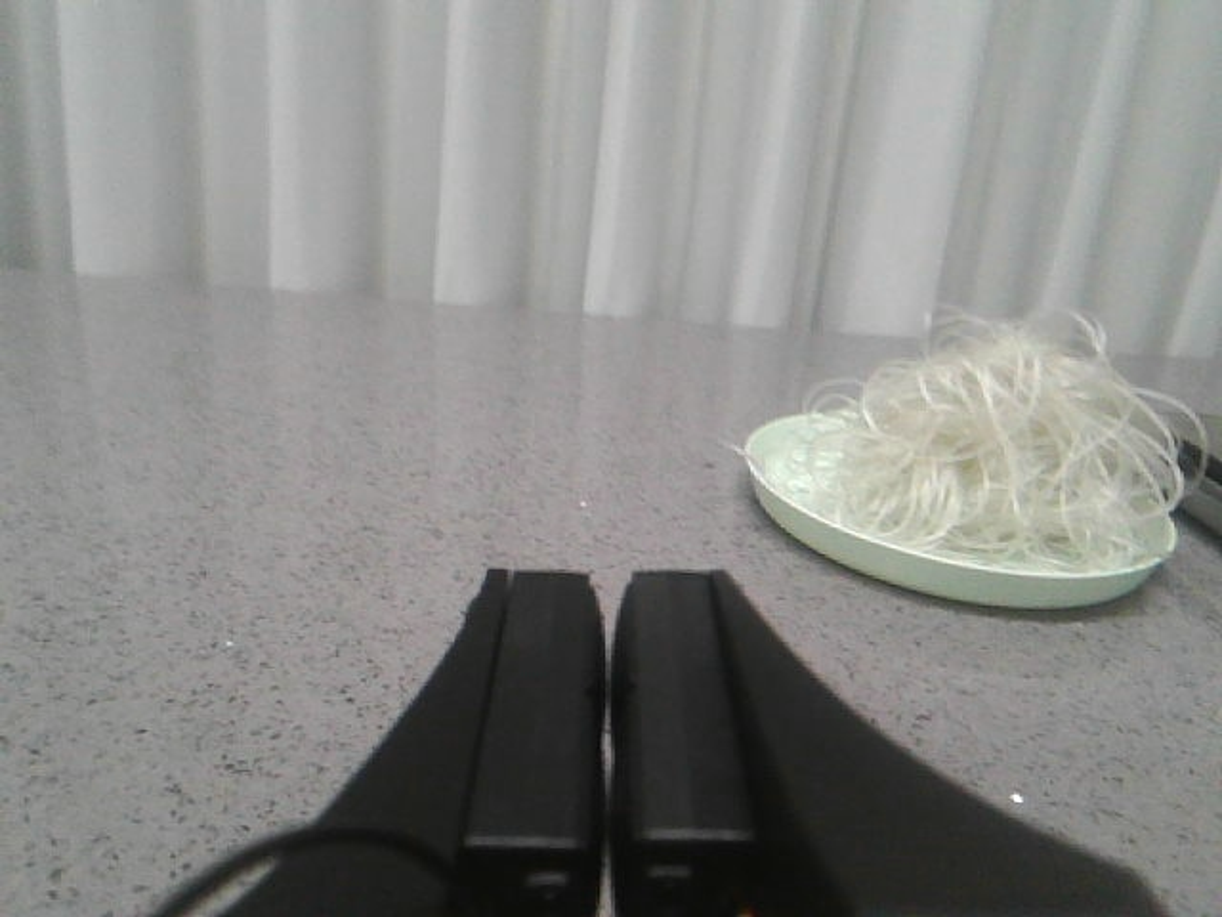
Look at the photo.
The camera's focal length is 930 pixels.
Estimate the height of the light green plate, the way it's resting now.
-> 0.019 m
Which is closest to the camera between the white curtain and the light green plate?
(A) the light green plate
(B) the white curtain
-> A
